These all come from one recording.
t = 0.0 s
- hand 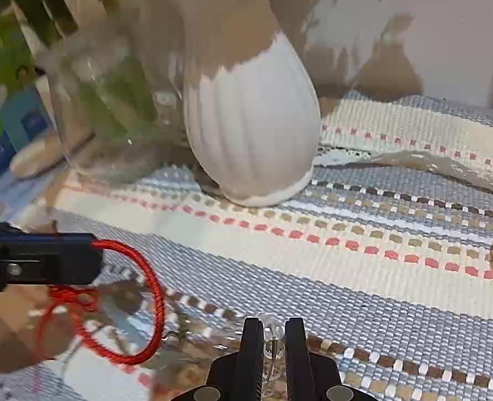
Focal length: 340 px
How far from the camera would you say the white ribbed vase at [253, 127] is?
The estimated depth of the white ribbed vase at [253, 127] from the camera is 20.0 cm.
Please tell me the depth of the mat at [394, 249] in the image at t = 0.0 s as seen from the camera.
The image puts the mat at [394, 249] in the image at t = 0.0 s at a depth of 19.5 cm.
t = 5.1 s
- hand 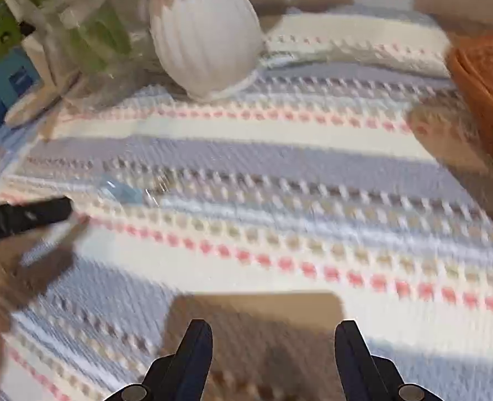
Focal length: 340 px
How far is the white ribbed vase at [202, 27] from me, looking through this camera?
Measured from the camera, the white ribbed vase at [202, 27] is 24.3 cm away.
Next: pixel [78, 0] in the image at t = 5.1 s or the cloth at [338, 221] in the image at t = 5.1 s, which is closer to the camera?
Comparing how far pixel [78, 0] in the image at t = 5.1 s and the cloth at [338, 221] in the image at t = 5.1 s are from the camera, the nearer is the cloth at [338, 221] in the image at t = 5.1 s.
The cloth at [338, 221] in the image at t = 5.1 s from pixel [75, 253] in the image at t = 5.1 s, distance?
Straight-line distance, the cloth at [338, 221] in the image at t = 5.1 s to pixel [75, 253] in the image at t = 5.1 s: 19.2 cm.
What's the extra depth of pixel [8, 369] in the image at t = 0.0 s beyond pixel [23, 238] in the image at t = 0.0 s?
Relative to the camera, pixel [8, 369] in the image at t = 0.0 s is deeper than pixel [23, 238] in the image at t = 0.0 s by 5.8 cm.
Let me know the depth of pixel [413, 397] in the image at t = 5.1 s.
Judging by eye, pixel [413, 397] in the image at t = 5.1 s is 6.6 cm from the camera.
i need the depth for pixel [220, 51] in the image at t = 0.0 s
Pixel [220, 51] in the image at t = 0.0 s sits 18.4 cm from the camera.
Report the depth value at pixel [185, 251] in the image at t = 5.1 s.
Pixel [185, 251] in the image at t = 5.1 s is at a depth of 20.9 cm.
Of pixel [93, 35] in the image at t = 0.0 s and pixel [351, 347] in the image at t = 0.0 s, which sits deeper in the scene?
Out of pixel [93, 35] in the image at t = 0.0 s and pixel [351, 347] in the image at t = 0.0 s, the one further from the camera is pixel [93, 35] in the image at t = 0.0 s.
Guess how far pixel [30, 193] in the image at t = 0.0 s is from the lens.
Pixel [30, 193] in the image at t = 0.0 s lies at roughly 38.3 cm from the camera.
